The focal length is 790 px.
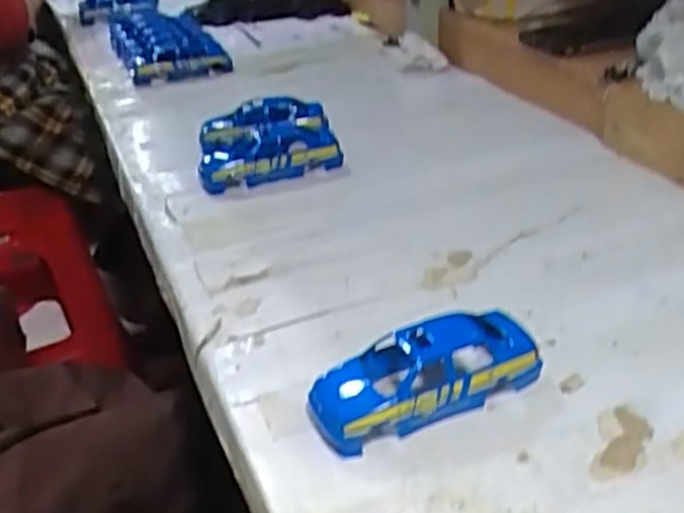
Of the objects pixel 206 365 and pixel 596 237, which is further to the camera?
pixel 596 237

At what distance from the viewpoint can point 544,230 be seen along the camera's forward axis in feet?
1.91

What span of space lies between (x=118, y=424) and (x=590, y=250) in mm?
415

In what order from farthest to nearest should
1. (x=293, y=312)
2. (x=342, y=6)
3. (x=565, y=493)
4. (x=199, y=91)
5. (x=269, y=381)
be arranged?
(x=342, y=6) → (x=199, y=91) → (x=293, y=312) → (x=269, y=381) → (x=565, y=493)

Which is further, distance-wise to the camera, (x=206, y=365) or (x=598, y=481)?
(x=206, y=365)

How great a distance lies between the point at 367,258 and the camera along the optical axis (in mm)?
567

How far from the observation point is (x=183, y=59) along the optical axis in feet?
3.25

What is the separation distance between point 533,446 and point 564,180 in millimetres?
303

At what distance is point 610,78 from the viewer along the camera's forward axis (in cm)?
70.5

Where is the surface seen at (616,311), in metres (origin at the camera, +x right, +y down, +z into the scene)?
(0.174, 0.035, 0.490)

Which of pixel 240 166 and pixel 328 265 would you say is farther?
pixel 240 166

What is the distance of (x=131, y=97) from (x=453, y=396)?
69.5 cm

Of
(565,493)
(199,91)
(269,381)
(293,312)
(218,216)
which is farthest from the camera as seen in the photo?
(199,91)

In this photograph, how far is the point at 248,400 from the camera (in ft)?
1.50

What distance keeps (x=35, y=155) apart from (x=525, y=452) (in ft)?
3.53

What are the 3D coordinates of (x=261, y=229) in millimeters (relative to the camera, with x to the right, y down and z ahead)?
(-64, -22, 634)

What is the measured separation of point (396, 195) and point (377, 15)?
51.8 cm

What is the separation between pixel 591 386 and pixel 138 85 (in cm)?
75.6

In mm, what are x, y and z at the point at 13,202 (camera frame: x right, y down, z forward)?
(-540, -88, 1321)

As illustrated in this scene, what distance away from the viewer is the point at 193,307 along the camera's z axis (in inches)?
21.37

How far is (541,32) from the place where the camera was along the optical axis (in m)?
0.82

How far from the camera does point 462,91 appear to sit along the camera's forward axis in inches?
32.92

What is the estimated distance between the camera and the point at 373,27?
1.11 meters
